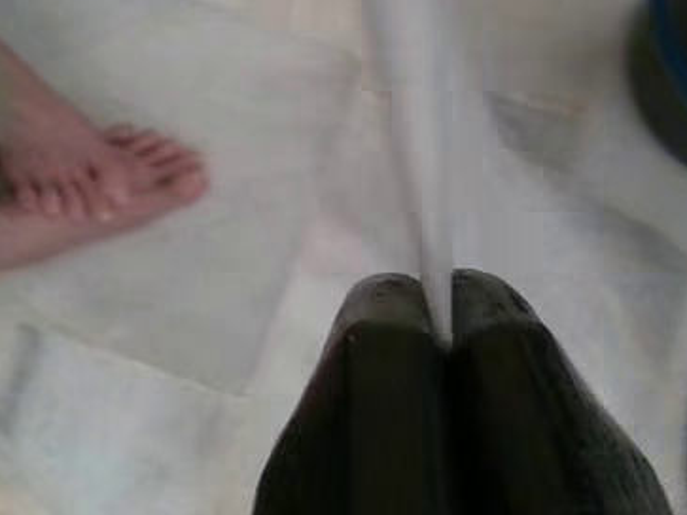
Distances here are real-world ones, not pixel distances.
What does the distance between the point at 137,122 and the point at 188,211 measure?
0.303 ft

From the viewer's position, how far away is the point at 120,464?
656 mm

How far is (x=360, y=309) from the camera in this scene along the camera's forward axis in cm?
7.8

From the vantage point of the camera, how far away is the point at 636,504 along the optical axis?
0.060m

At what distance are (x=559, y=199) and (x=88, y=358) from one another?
16.72 inches

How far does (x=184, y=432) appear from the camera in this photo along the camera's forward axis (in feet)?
2.146

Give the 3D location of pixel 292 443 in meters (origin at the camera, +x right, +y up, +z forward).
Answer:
(-0.004, -0.016, 0.067)

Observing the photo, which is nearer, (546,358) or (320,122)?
(546,358)

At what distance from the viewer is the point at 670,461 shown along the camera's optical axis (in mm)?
623

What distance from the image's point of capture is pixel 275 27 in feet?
2.235

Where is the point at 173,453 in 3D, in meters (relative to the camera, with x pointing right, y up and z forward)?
(-0.143, -0.165, 0.653)

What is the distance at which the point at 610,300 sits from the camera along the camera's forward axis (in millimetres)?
638

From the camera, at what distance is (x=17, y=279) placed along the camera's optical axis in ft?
2.229

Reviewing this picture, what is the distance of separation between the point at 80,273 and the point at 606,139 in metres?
0.468

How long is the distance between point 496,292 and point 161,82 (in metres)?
0.646

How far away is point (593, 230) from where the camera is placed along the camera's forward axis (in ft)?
2.113

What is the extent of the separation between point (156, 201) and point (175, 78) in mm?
116

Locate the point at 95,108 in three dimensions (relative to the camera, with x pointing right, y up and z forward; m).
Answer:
(-0.219, 0.131, 0.684)

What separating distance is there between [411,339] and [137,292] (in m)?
0.625

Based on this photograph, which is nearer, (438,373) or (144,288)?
(438,373)

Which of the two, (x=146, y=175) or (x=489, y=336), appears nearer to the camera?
(x=489, y=336)
